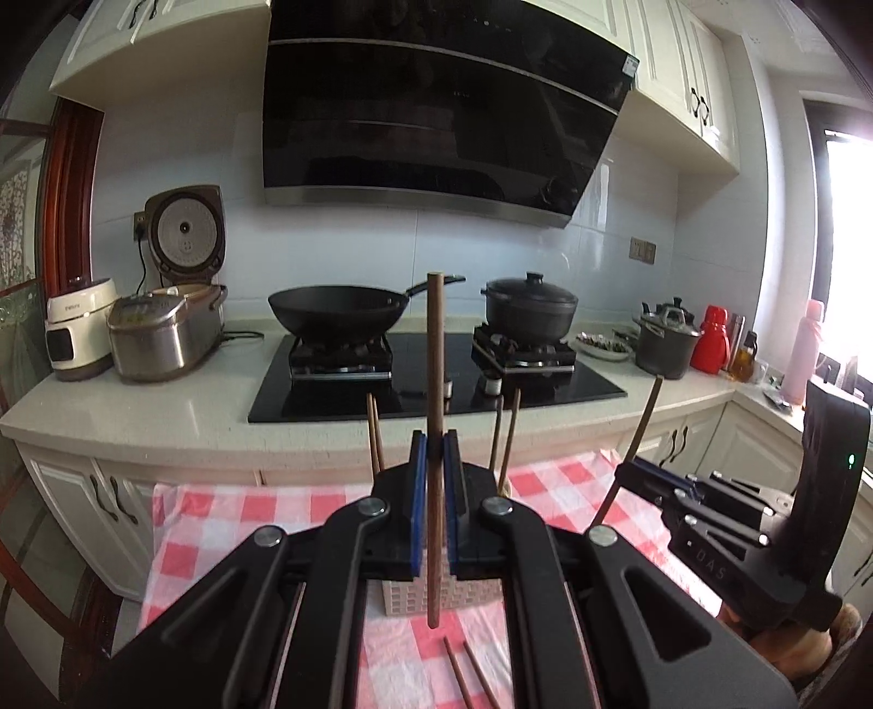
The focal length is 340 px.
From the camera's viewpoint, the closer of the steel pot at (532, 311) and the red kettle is the steel pot.
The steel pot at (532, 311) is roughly 23 cm across.
